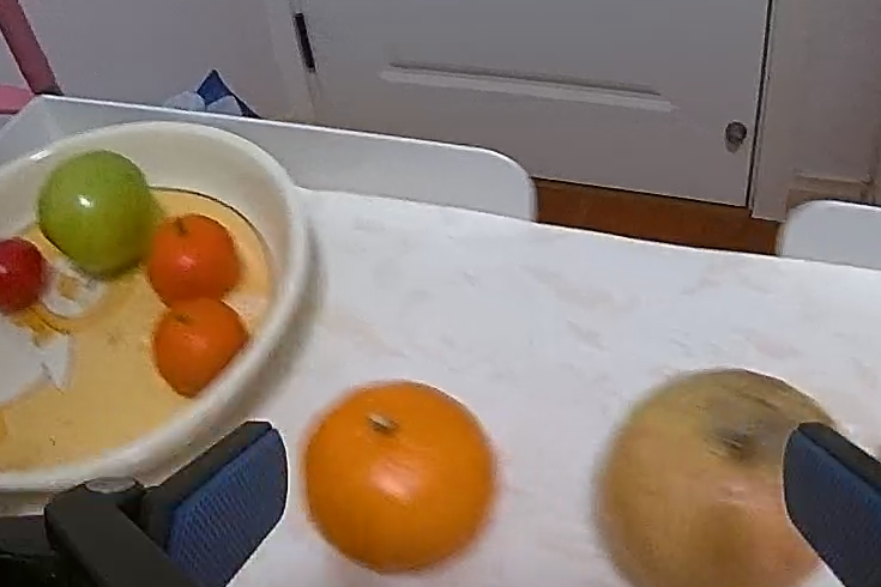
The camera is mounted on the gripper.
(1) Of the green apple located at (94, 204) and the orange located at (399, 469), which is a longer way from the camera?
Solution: The green apple
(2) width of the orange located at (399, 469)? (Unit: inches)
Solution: Roughly 2.3 in
